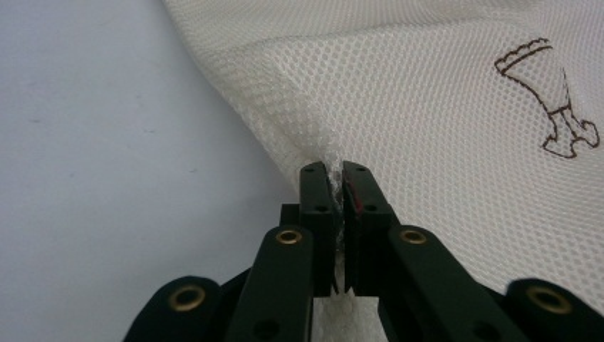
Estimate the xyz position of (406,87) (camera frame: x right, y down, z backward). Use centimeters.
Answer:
(5.7, -4.4, -16.5)

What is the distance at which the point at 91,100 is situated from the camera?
0.514 ft

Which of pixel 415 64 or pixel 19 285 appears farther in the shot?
pixel 415 64

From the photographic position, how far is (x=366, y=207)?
0.080 m

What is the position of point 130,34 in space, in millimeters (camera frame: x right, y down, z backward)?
(-103, -82, -186)

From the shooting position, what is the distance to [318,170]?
9.9 cm

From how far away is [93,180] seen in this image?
0.134 m

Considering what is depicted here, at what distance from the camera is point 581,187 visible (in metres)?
0.165

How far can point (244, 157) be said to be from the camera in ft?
0.495

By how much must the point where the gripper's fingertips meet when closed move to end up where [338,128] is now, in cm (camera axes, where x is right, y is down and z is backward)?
(0.6, -2.5, -2.8)

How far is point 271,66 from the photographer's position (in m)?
0.135

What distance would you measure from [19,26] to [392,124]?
21.8cm

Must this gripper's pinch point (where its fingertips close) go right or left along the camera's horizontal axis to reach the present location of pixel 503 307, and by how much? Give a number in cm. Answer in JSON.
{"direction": "right", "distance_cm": 2.8}

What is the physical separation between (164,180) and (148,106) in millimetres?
47

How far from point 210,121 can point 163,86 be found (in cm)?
3.6

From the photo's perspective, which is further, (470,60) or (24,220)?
(470,60)

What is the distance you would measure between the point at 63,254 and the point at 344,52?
15.0 cm

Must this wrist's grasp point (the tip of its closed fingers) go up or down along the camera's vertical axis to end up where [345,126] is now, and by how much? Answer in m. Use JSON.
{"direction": "up", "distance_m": 0.027}

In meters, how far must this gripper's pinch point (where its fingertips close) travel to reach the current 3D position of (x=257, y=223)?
0.040

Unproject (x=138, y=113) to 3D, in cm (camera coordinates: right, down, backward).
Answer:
(-8.2, -2.9, -15.6)

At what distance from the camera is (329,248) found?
7.9cm

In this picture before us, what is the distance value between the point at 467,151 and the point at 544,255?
0.194ft

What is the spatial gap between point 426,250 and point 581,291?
0.345ft

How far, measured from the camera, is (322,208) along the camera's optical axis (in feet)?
0.264
